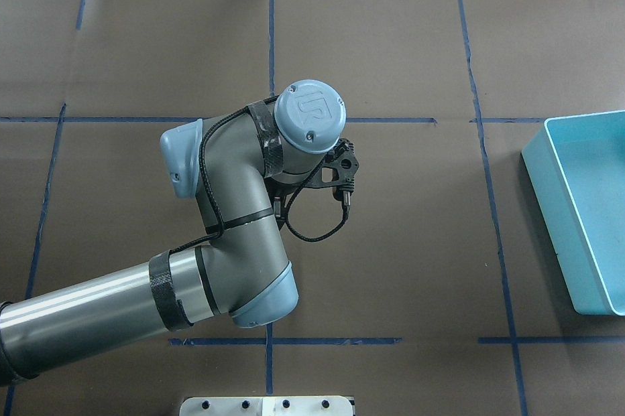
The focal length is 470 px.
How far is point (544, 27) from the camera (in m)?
0.979
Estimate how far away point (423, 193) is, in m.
0.852
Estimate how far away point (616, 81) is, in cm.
93.4
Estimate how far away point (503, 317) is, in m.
0.772
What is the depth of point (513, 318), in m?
0.772
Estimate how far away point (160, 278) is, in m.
0.463
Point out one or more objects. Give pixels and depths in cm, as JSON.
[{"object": "white pedestal column base", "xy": [306, 406], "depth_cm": 71.0}]
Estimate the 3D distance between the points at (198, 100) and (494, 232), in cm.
59.5
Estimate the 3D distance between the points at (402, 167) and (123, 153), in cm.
51.5
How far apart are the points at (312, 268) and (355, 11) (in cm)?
55.3
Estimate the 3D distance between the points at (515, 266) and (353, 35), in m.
0.540
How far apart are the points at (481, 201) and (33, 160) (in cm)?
82.0
